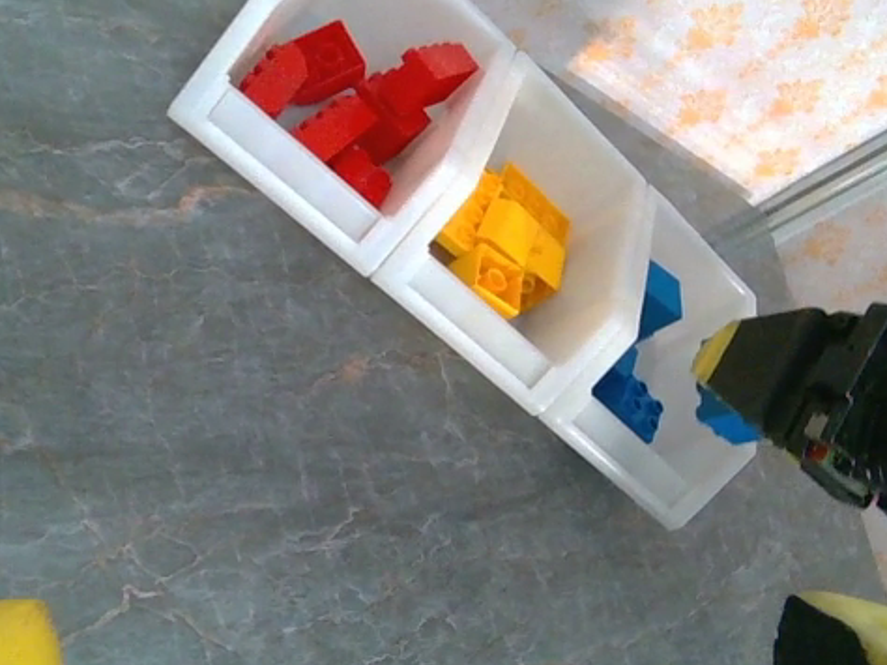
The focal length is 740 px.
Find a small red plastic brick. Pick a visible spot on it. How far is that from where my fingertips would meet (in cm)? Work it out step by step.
Where the fingertips would meet: at (411, 634), depth ≈ 9.4 cm
Small red plastic brick: at (272, 83), depth ≈ 36.8 cm
Forward = object depth - fingertip depth = 36.8 - 9.4 = 27.4 cm
Right of the fingertips ≈ -6.7 cm
Down from the fingertips ≈ -17.4 cm
Straight-line distance = sqrt(forward^2 + right^2 + down^2) = sqrt(27.4^2 + (-6.7)^2 + (-17.4)^2) = 33.1 cm
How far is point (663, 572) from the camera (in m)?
0.460
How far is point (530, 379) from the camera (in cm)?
39.3
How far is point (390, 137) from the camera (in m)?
0.417
